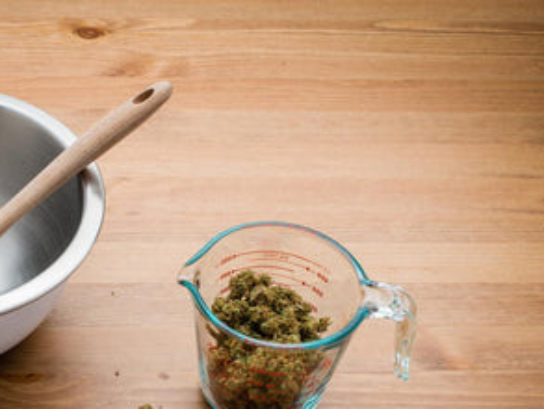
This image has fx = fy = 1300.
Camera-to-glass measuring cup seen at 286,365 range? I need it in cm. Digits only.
74.7

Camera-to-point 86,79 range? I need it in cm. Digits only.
103.7

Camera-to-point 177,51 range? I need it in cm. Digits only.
107.8

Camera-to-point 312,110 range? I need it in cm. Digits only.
102.4

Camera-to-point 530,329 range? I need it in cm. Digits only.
86.6

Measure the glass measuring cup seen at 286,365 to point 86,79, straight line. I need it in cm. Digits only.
38.0

